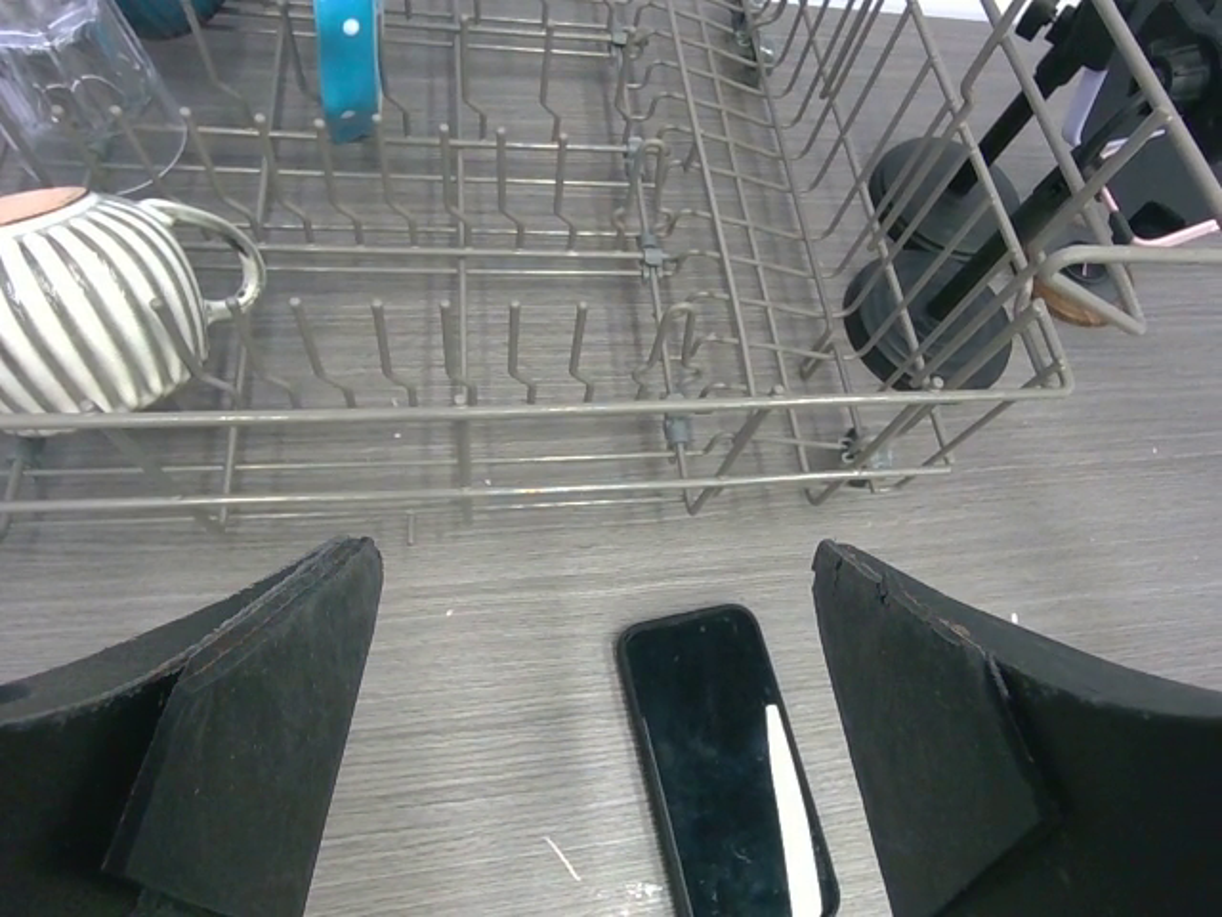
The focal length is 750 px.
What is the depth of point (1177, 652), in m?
0.430
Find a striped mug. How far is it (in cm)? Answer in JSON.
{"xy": [86, 316], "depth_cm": 27.1}
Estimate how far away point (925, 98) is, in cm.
58.7
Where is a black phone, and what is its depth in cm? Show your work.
Location: (726, 767)
Opposite edges: (648, 791), (798, 754)
Apparent size = √((798 - 648)² + (791 - 754)²) = 154 px
True size ≈ 7.6 cm
Distance = focal length × true size / apparent size = 750 × 7.6 / 154 = 37.0 cm
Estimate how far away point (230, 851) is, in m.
0.090
